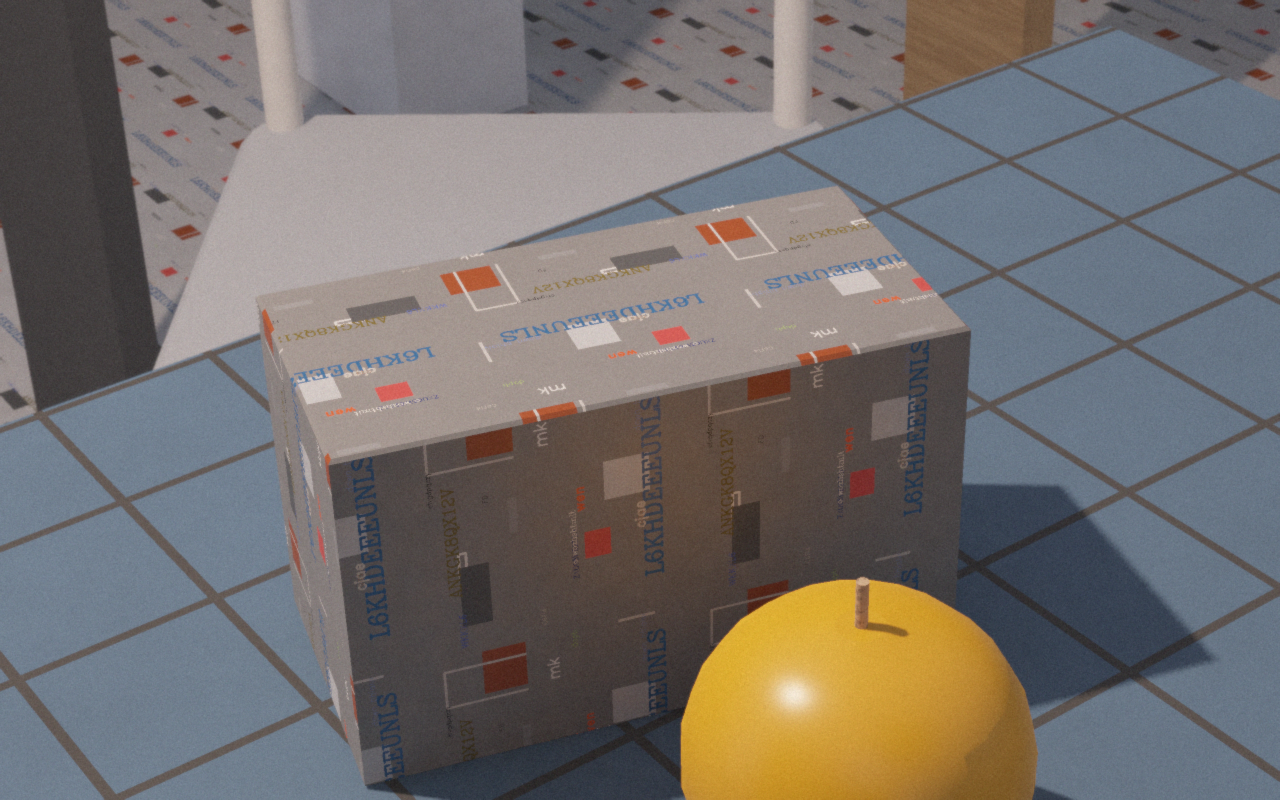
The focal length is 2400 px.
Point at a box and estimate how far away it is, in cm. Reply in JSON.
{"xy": [602, 464], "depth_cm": 48.3}
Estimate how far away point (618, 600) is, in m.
0.502
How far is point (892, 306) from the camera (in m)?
0.504
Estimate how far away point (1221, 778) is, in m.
0.501
